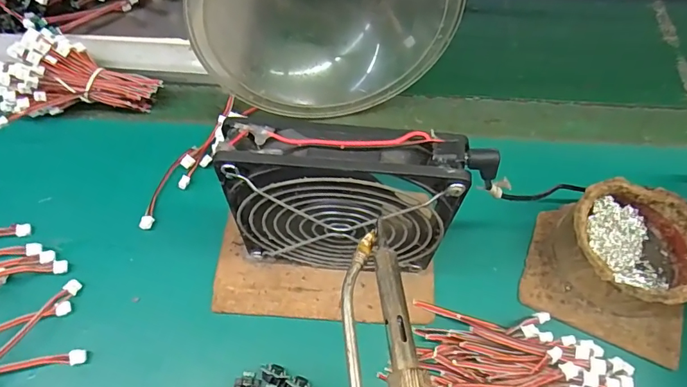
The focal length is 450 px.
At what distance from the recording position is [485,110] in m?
0.384

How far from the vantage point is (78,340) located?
11.14 inches

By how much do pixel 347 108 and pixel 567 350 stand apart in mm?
229

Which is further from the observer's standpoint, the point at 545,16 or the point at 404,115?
the point at 545,16

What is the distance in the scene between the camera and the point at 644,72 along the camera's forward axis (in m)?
0.410

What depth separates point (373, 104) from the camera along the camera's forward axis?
366 mm

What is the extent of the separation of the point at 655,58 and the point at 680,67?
24 millimetres

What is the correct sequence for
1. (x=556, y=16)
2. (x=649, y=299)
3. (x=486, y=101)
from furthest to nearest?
(x=556, y=16)
(x=486, y=101)
(x=649, y=299)

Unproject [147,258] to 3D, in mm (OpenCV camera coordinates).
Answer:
(-134, 44, 311)

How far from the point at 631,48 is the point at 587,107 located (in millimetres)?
91

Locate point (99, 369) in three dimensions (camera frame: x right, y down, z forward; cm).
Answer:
(-14.8, 10.7, 27.5)

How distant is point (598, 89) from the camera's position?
1.316 ft

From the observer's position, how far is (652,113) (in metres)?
0.389

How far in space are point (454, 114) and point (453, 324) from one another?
177 millimetres

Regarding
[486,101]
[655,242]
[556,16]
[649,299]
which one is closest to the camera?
[649,299]

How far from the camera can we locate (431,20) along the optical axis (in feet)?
1.015

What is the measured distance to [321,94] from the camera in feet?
1.163

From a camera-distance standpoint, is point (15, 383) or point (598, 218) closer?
point (15, 383)

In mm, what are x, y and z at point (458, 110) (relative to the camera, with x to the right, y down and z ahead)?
(98, -70, 384)

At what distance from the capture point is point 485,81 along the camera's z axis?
0.409 metres

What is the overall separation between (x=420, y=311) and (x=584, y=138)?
202mm

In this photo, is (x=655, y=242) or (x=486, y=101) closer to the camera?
(x=655, y=242)

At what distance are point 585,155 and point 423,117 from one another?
131 mm
